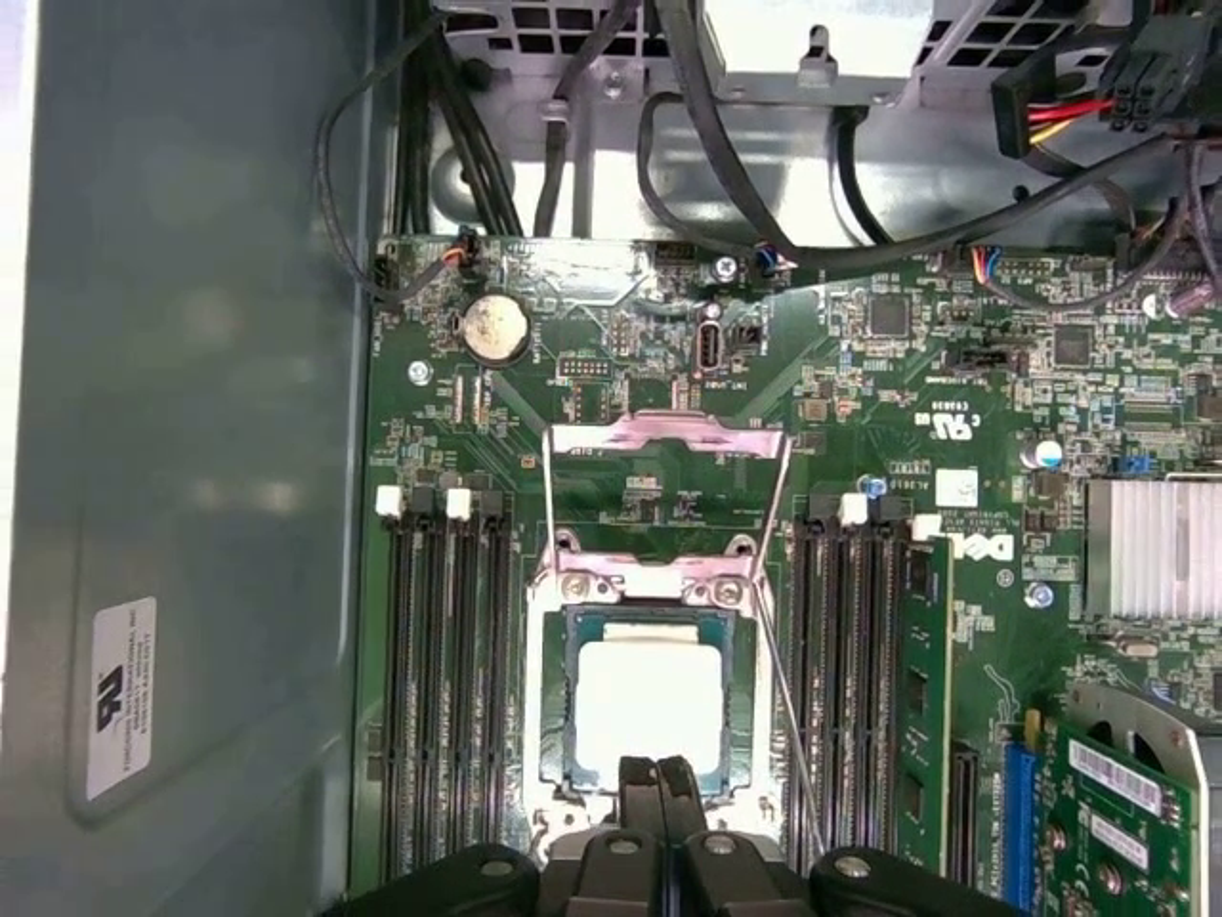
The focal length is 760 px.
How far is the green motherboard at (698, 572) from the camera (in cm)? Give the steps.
Actual size ≈ 22.6 cm
Endpoints: (362, 562), (1086, 584)
Apparent size = sqrt((1086 - 362)^2 + (584 - 562)^2) = 724 px
Distance = focal length * actual size / apparent size = 760 * 22.6 / 724 = 23.7 cm
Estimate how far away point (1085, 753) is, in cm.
19.8
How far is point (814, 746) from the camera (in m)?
0.23
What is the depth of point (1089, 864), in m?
0.20
